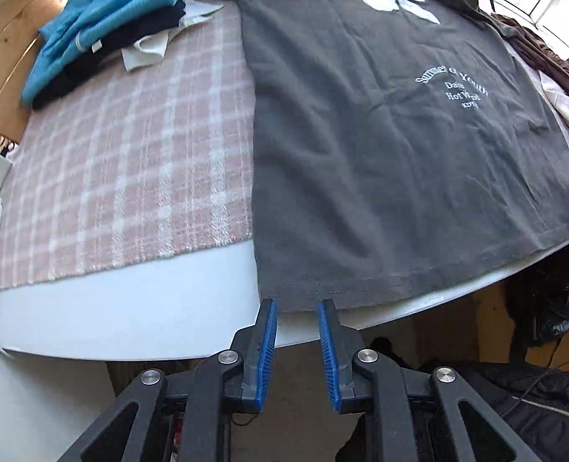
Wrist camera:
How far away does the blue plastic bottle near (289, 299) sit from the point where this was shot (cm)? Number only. blue plastic bottle not found
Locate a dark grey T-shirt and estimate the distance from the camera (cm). (385, 143), 18.3 cm
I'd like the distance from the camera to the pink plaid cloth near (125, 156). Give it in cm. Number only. 19.9
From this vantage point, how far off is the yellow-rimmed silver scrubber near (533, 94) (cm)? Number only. no yellow-rimmed silver scrubber in view
